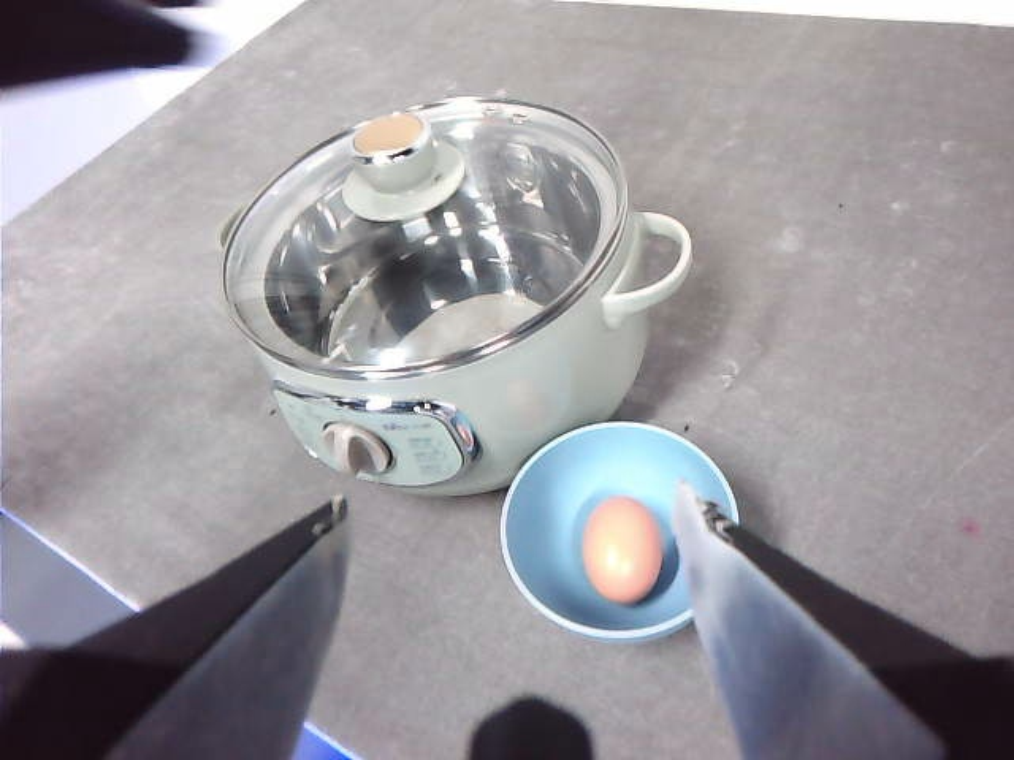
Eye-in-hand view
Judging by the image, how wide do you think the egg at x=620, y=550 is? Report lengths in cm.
Somewhere near 4.1 cm.
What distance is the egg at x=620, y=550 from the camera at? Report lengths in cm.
36.8 cm.
